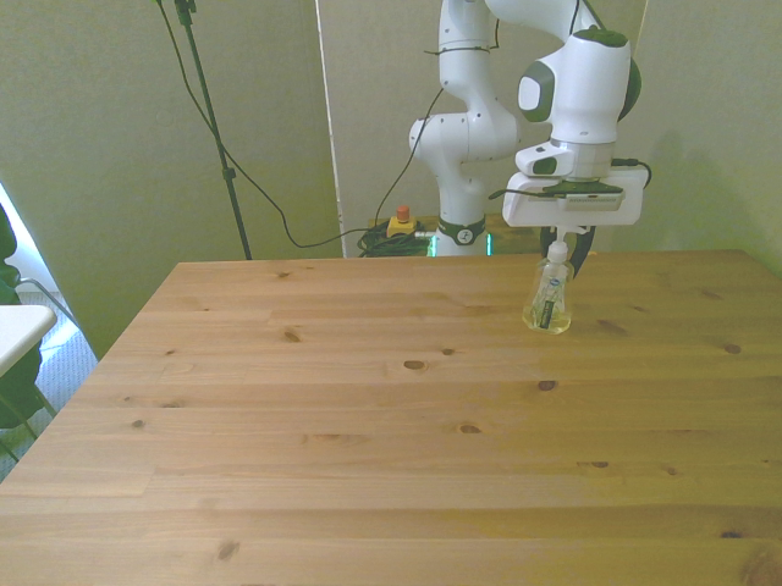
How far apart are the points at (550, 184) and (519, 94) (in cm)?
15.3
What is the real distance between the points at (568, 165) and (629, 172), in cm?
10.3
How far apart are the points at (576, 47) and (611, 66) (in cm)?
5.1
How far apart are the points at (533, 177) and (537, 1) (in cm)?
31.6
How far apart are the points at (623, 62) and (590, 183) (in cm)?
15.3
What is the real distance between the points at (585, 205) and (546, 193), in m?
0.061
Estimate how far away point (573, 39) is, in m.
0.611
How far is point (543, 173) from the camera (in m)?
0.664
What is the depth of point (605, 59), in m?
0.589
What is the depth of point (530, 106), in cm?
68.9
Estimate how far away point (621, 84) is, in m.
0.605
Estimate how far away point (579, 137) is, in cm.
63.4
